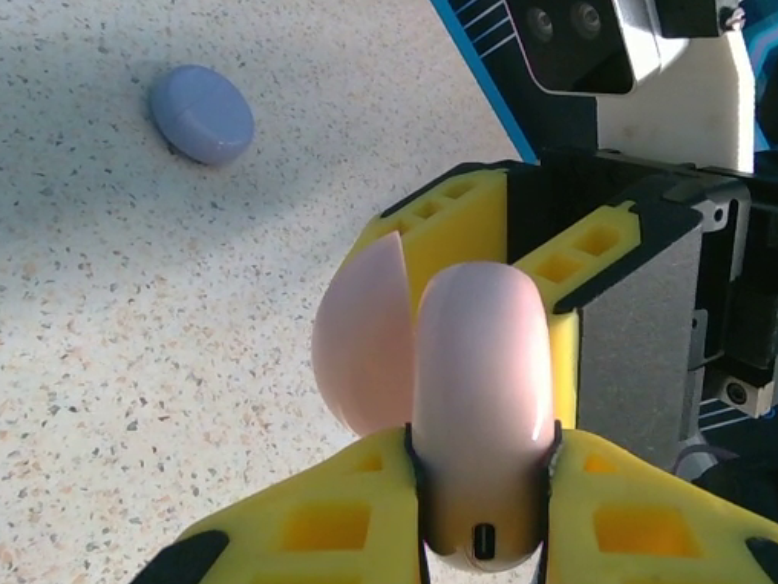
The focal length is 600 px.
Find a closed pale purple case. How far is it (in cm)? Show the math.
Pixel: (201, 114)
Edge pixels: (176, 65), (225, 163)
Span in pixels = √((225 − 176)² + (163 − 65)²) = 110 px
True span ≈ 4.9 cm
Depth = focal length × true span / span in pixels = 600 × 4.9 / 110 = 26.7 cm
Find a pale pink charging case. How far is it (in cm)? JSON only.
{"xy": [477, 359], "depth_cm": 8.0}
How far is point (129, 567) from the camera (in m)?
0.199
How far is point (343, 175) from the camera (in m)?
0.379
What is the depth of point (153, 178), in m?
0.266
